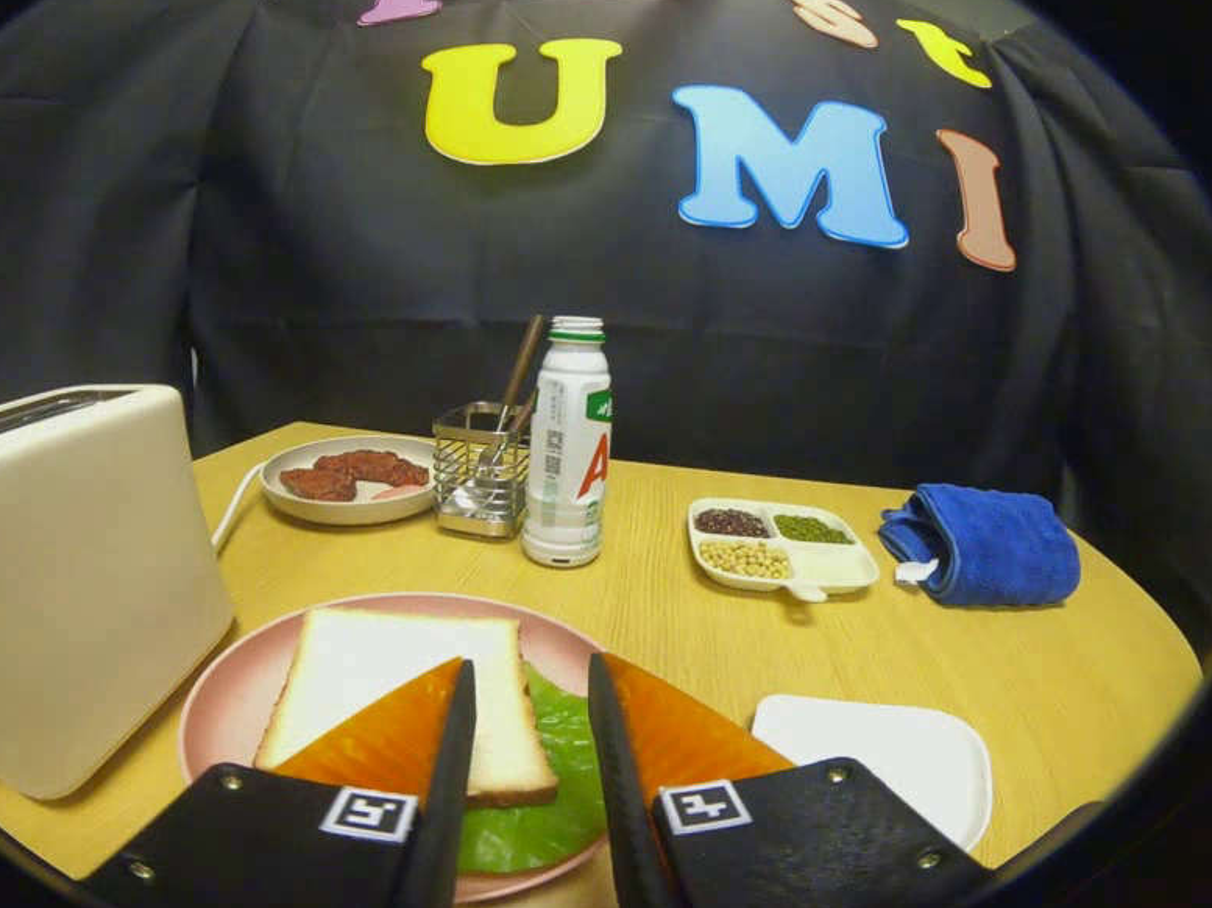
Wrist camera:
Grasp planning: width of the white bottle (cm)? 5.5 cm.
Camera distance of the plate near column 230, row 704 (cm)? 17.3 cm.
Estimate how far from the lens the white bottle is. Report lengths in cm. 34.1 cm.
